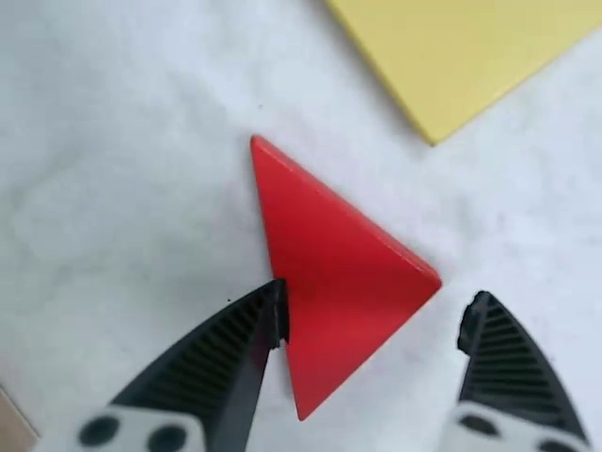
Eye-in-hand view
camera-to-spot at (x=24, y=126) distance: 4.8 in
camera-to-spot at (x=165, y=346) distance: 5.9 in
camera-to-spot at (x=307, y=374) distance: 5.3 in
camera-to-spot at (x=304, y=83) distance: 4.3 in
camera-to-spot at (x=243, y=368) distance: 3.7 in
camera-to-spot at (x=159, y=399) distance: 3.2 in
